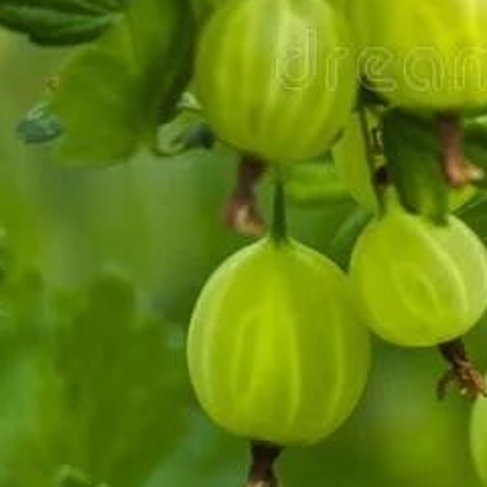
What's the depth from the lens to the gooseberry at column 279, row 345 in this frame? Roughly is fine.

Around 31 cm.

